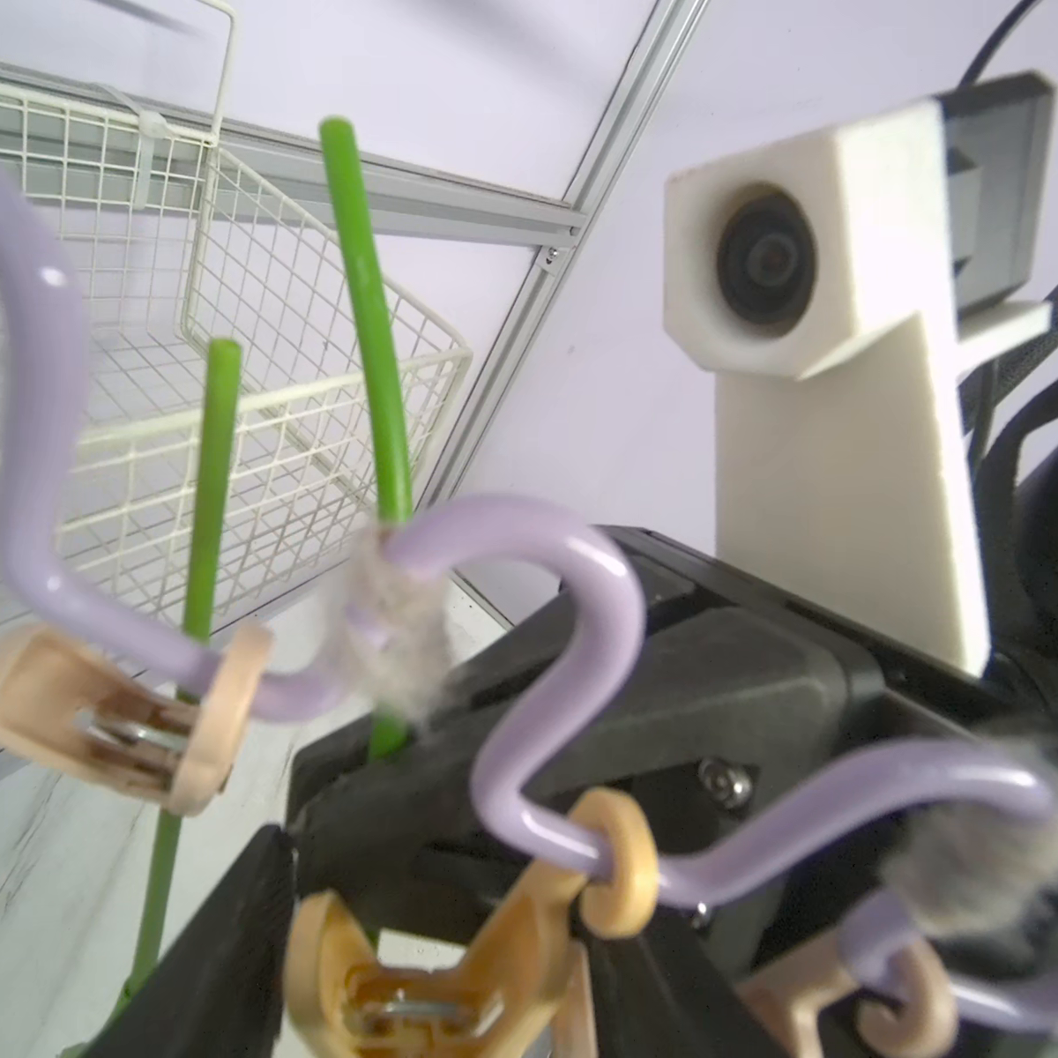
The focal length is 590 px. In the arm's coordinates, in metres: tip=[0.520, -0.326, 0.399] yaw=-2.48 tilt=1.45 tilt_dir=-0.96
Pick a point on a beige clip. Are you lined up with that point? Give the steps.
Beige clip: pixel (476, 1008)
Spot straight below the gripper: (443, 857)
Offset right in the picture ≈ 0.003 m
Offset up in the picture ≈ -0.020 m
Picture right, in the arm's axes = (cos(yaw), sin(yaw)) = (cos(-2.48), sin(-2.48)) = (-0.789, -0.614)
Picture up, in the arm's axes = (-sin(yaw), cos(yaw)) = (0.614, -0.789)
Move = offset right * picture right + offset up * picture up = 0.003 * (-0.789, -0.614) + (-0.020) * (0.614, -0.789) = (-0.015, 0.014) m
Target = tip + move = (0.520, -0.326) + (-0.015, 0.014) = (0.505, -0.312) m
Length of the move = sqrt((-0.015)^2 + 0.014^2) = 0.021 m
Lined up (within 0.02 m)? 0.021 >= 0.02, so no
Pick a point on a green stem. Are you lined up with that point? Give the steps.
Green stem: pixel (388, 740)
Spot straight below the gripper: (443, 857)
Offset right in the picture ≈ -0.016 m
Offset up in the picture ≈ 0.004 m
Picture right, in the arm's axes = (cos(yaw), sin(yaw)) = (cos(-2.48), sin(-2.48)) = (-0.789, -0.614)
Picture up, in the arm's axes = (-sin(yaw), cos(yaw)) = (0.614, -0.789)
Move = offset right * picture right + offset up * picture up = -0.016 * (-0.789, -0.614) + 0.004 * (0.614, -0.789) = (0.015, 0.007) m
Target = tip + move = (0.520, -0.326) + (0.015, 0.007) = (0.535, -0.319) m
Length of the move = sqrt(0.015^2 + 0.007^2) = 0.017 m
Lined up (within 0.02 m)? 0.017 < 0.02, so yes
